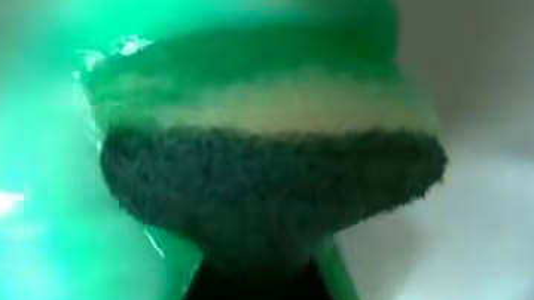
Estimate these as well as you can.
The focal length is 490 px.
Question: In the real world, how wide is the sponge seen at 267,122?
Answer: around 5.6 cm

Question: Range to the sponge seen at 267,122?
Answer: around 8.4 cm

